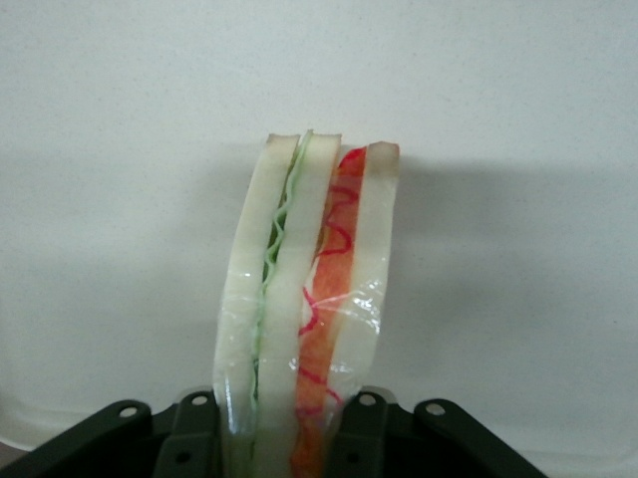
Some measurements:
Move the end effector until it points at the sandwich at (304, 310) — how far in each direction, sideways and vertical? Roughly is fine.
right 0.01 m / up 0.04 m
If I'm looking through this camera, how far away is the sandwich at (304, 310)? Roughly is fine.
0.11 m
